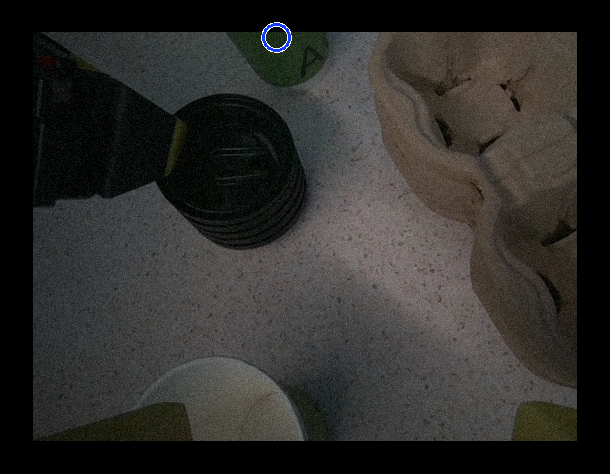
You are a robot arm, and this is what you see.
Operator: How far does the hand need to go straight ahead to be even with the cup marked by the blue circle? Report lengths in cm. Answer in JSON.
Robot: {"answer_cm": 27.0}
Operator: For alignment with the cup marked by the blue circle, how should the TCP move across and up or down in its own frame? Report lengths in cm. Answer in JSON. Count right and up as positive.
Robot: {"right_cm": -4.9, "up_cm": 7.3}
